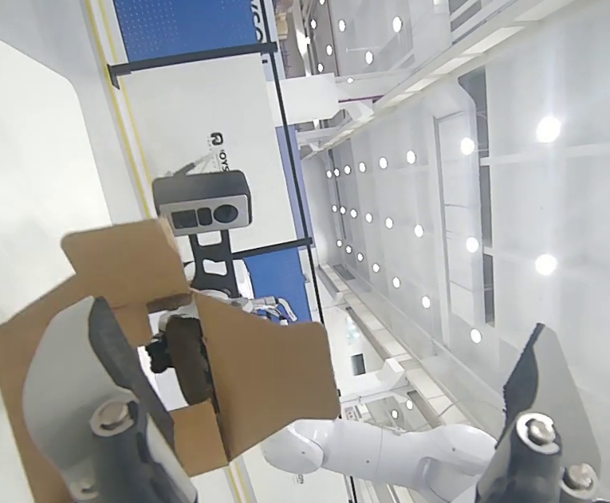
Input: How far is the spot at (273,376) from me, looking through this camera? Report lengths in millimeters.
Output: 145
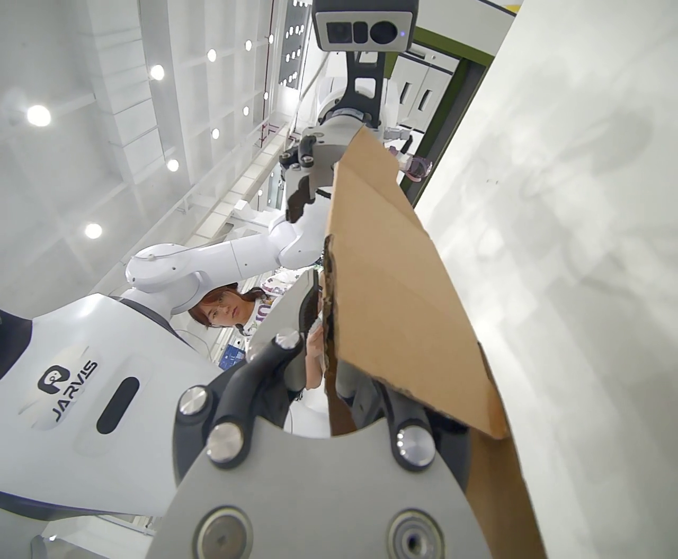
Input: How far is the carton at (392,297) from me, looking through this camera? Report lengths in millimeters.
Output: 89
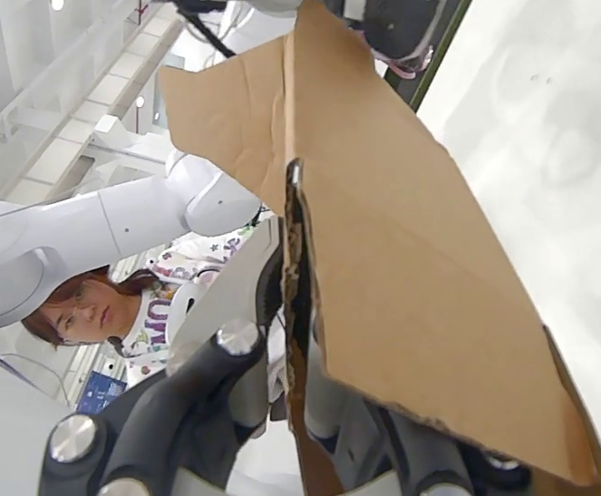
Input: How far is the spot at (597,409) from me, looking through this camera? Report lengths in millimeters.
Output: 238
